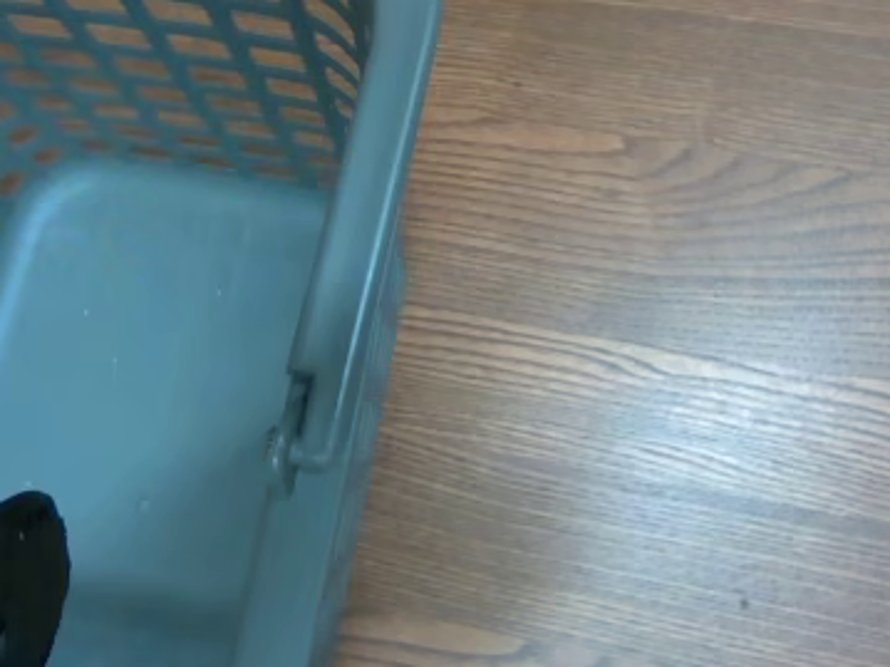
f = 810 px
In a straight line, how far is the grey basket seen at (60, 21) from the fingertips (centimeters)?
~30.4 centimeters.
